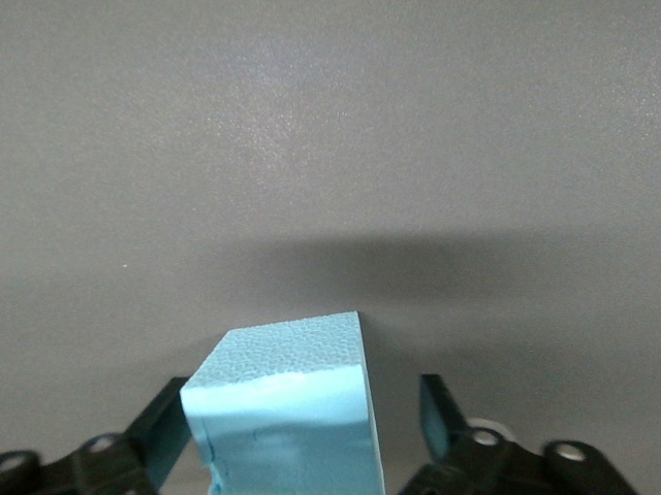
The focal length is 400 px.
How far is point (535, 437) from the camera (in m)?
0.178
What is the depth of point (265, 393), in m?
0.116
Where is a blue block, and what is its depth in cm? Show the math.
Position in the image: (276, 402)
Edges: (191, 429), (371, 402)
Span in pixels = √((371 − 191)² + (429 − 402)²) = 182 px
Real span ≈ 5.4 cm
Depth = focal length × real span / span in pixels = 400 × 5.4 / 182 = 11.9 cm
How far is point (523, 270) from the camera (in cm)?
16.8
